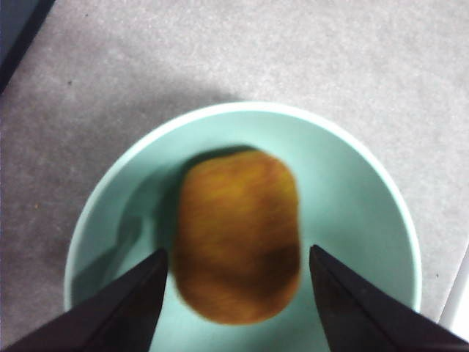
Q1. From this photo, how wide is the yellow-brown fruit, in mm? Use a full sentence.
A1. In reality, the yellow-brown fruit is 48mm wide.

